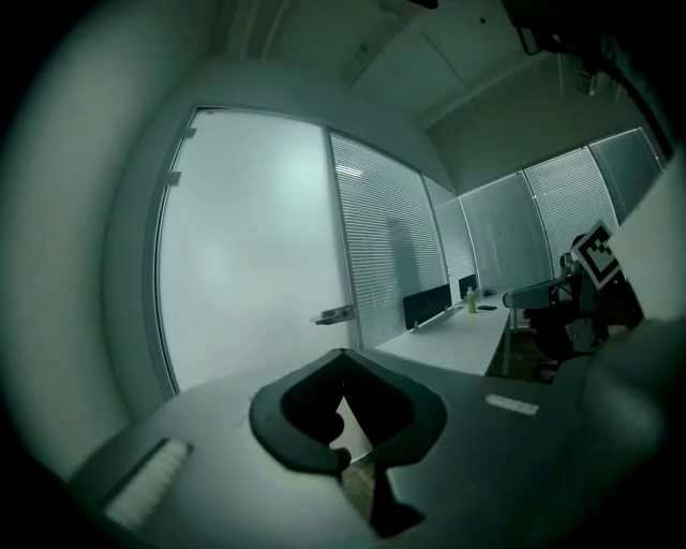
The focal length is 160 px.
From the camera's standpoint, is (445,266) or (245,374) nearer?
(245,374)

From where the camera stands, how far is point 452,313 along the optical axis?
48.12 inches

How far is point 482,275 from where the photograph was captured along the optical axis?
210.7 centimetres

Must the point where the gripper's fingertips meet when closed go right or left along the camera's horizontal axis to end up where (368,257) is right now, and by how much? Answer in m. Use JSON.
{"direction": "right", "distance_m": 0.146}

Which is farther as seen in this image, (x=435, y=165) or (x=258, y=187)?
(x=435, y=165)

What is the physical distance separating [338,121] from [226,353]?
65.98 inches

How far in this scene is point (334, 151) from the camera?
98.0 cm

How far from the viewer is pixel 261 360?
0.59m

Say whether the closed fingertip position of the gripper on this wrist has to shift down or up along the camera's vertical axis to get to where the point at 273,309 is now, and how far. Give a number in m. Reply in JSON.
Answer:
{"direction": "down", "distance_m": 0.113}

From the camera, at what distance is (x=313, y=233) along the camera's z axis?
811mm

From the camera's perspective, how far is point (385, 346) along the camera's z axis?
2.879 feet

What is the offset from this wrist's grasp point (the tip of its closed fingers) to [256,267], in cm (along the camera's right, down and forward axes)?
(-37.9, -6.8, 53.6)

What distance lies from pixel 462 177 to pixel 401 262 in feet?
7.54

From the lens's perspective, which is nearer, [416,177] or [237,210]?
[237,210]

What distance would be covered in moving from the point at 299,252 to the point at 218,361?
0.60 m

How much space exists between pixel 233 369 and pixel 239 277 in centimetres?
38.8

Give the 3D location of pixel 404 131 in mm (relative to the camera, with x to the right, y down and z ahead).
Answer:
(793, -1805, 1621)

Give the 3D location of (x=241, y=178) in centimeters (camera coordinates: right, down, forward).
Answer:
(-49.1, -44.9, 64.4)

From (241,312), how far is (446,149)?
3.54 m

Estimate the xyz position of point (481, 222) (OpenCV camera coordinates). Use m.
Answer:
(2.179, -0.764, 2.023)

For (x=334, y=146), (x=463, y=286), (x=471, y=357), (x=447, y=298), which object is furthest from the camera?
(x=463, y=286)

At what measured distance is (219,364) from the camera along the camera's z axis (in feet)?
1.65

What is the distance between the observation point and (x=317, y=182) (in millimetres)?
868

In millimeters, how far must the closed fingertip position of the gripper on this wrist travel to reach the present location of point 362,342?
837

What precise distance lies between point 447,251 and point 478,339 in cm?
120.1

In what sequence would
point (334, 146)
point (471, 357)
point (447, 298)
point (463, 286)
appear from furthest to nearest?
point (463, 286) > point (447, 298) > point (334, 146) > point (471, 357)

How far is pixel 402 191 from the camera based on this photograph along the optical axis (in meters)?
1.33
